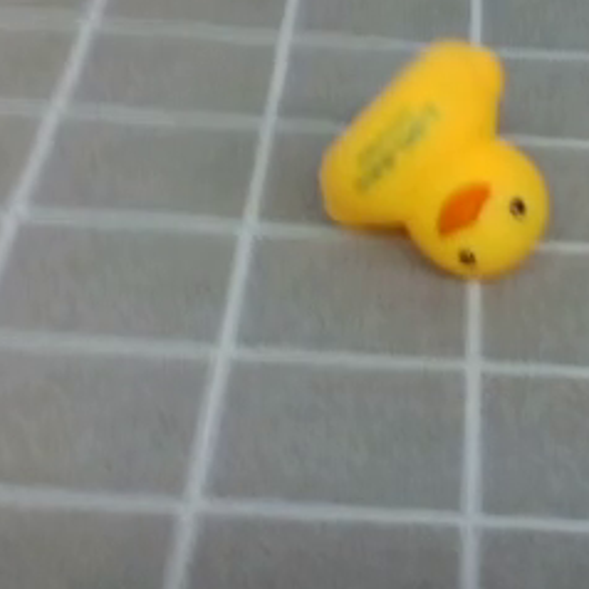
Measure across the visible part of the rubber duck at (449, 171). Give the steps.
Real size ≈ 4.4 cm
Opposite edges: (375, 101), (532, 249)
Size in pixels = √((532 - 375)² + (249 - 101)²) = 216 px
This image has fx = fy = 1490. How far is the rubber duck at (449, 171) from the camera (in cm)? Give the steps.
Distance from the camera = focal length × real size / size in pixels = 1490 × 4.4 / 216 = 30.4 cm
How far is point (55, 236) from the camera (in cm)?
31.7
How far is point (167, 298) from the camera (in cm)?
30.5
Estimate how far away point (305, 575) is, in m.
0.25
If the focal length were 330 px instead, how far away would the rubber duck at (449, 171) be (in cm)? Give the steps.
Distance from the camera = focal length × real size / size in pixels = 330 × 4.4 / 216 = 6.7 cm
